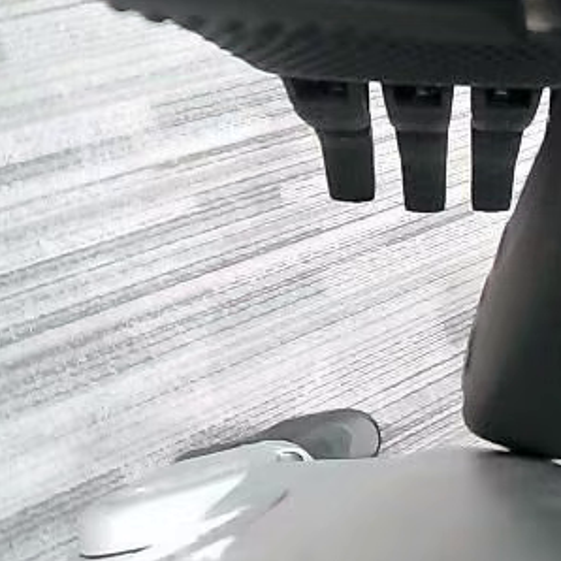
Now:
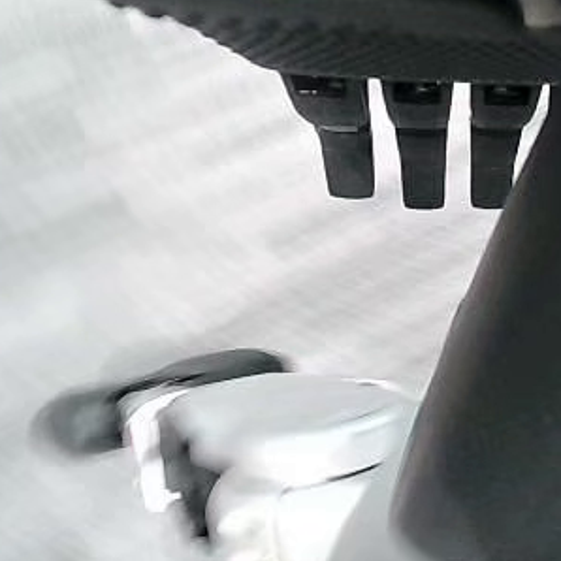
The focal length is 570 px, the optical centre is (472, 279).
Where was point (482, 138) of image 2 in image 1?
on the gripper
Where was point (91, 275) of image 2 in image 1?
[294, 364]
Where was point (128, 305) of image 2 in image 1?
[329, 397]
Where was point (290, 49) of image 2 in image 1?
on the gripper
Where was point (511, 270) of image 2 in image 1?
on the gripper
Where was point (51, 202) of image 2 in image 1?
[256, 285]
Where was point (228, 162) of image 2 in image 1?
[423, 256]
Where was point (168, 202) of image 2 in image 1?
[367, 293]
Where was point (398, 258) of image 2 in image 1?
out of view
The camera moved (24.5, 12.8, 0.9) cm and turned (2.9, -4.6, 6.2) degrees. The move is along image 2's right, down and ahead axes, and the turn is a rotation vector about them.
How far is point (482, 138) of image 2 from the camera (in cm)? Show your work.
Match in image 1: it moves with the camera, so can't triangulate
Depth ≈ 13.7 cm
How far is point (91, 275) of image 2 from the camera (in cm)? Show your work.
Match in image 1: (294, 364)
Lens distortion: small
Corrected for the turn = (294, 364) rotated by (-2.9, 4.6, -6.2) degrees = (353, 408)
Shift in x = 353 − 91 = 262 px
Pixels from centre = 353 − 472 = -119 px
Depth = (focal length × move right − pixels from centre × move ahead) ÷ shift = (570 × 24.5 − (-119) × 0.9) ÷ 262 = (13965 − (-107.1)) ÷ 262 = 14072.1 ÷ 262 = 53.7 cm
